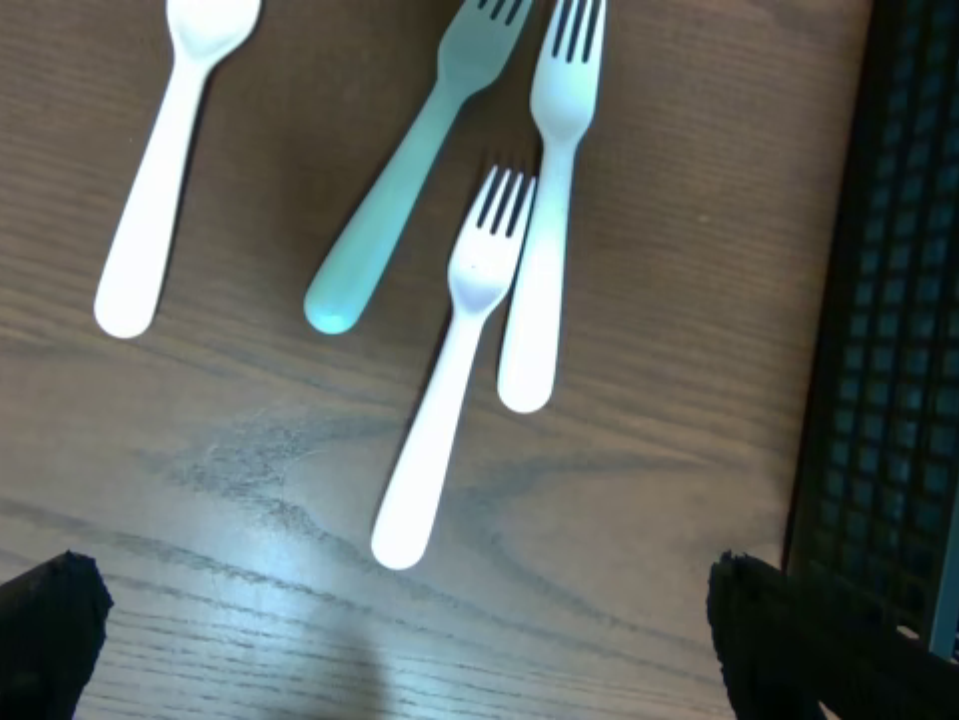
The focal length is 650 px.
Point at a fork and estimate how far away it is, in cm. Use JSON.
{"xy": [490, 239], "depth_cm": 25.4}
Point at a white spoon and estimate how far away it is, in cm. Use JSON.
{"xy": [202, 41], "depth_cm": 24.1}
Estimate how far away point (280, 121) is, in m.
0.25
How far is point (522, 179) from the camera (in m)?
0.26
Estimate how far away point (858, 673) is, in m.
0.07
